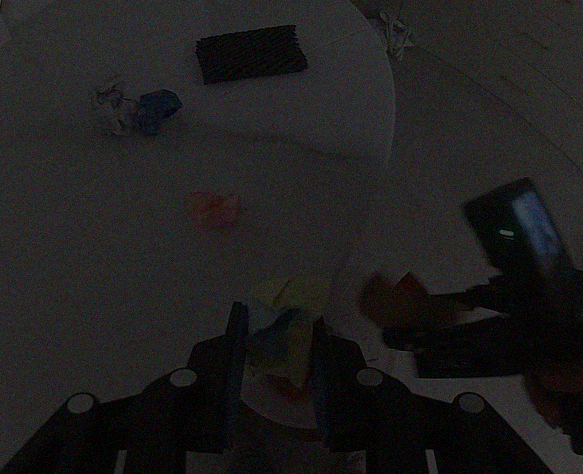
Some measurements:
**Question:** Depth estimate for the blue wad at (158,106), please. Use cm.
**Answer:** 28.5

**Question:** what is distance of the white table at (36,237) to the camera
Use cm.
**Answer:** 25.5

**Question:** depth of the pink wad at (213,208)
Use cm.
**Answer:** 25.2

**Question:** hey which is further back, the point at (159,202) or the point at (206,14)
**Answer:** point at (206,14)

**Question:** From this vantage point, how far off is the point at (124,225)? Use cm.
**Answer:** 26.3

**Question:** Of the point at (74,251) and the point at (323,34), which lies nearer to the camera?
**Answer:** point at (74,251)

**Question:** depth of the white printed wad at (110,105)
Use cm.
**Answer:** 28.3

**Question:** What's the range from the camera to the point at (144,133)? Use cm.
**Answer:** 31.3

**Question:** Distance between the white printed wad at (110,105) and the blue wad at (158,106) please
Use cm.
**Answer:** 5.5

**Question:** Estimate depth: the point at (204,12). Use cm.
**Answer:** 45.0

